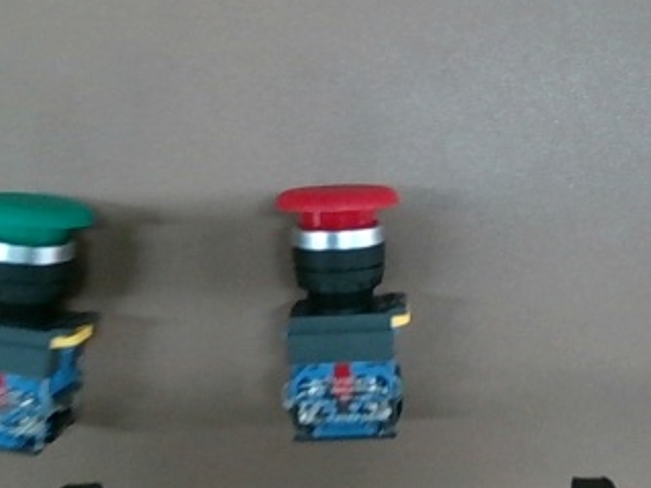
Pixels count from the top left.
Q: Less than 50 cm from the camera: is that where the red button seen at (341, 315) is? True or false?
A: True
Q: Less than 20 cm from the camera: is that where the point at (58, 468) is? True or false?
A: False
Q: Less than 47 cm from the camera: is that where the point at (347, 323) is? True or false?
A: True
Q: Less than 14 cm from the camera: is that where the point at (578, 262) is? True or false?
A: False
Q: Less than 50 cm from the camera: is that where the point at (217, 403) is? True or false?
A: True
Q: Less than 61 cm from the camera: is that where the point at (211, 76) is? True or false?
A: True
